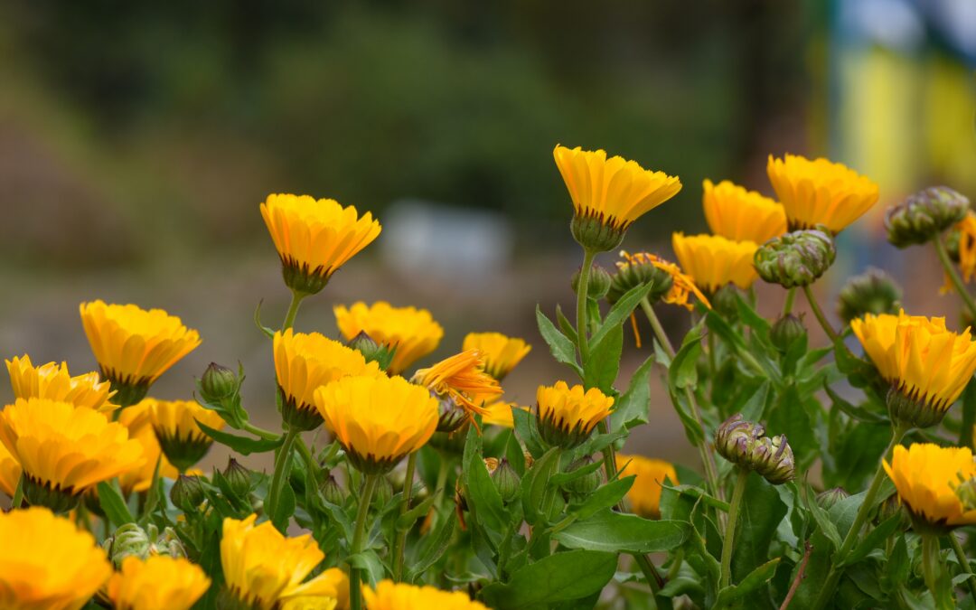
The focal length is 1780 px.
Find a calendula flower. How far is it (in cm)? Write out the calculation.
Position in the image: (609, 194)
Opposite edges: (566, 186), (675, 194)
Span in the image = √((675 − 566)² + (194 − 186)²) = 109 px
Physical span ≈ 4.2 cm
Distance = focal length × physical span / span in the image = 1780 × 4.2 / 109 = 68.6 cm
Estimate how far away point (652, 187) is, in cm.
66.7
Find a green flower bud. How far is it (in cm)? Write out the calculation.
Position in the image: (795, 258)
Opposite edges: (755, 269), (833, 247)
Span in the image = √((833 − 755)² + (269 − 247)²) = 81 px
Physical span ≈ 3.2 cm
Distance = focal length × physical span / span in the image = 1780 × 3.2 / 81 = 70.3 cm
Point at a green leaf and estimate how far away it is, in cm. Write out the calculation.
Position in the image: (552, 581)
Opposite edges: (483, 599), (616, 562)
Span in the image = √((616 − 483)² + (599 − 562)²) = 138 px
Physical span ≈ 4.8 cm
Distance = focal length × physical span / span in the image = 1780 × 4.8 / 138 = 61.9 cm
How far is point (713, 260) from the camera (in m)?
0.755
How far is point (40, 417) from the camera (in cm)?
56.4
